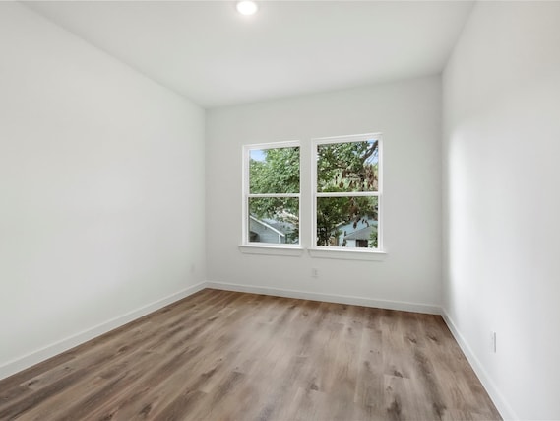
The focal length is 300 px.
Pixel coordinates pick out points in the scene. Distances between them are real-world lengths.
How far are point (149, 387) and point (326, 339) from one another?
1.52 meters

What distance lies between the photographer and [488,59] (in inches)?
78.7

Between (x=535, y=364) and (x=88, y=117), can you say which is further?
(x=88, y=117)

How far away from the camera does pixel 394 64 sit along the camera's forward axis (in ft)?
10.3

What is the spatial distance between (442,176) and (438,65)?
1178 millimetres

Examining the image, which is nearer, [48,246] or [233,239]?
[48,246]

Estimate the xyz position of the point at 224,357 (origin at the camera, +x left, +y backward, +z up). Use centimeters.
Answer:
(45, -238, -119)

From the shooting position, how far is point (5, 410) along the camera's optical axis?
169cm

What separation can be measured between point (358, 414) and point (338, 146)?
3.00 meters

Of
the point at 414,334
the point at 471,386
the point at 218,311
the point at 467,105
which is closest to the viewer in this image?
the point at 471,386

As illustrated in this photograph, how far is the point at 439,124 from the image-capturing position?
11.3 feet

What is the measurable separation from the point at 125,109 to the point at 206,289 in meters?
2.63

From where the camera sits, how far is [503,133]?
1.79 m

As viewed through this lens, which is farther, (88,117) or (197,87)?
(197,87)

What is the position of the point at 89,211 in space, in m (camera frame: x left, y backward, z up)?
(1.76, -2.65, -0.01)

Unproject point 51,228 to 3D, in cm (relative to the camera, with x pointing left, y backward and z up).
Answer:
(185, -232, -14)

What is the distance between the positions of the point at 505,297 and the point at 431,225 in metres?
1.80

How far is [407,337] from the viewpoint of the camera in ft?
9.24

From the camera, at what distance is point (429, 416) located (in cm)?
174

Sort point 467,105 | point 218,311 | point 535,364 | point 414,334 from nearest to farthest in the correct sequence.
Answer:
point 535,364, point 467,105, point 414,334, point 218,311

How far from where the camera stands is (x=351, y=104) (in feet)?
12.3

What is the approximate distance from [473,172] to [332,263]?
6.52 feet

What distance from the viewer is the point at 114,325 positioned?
290 cm
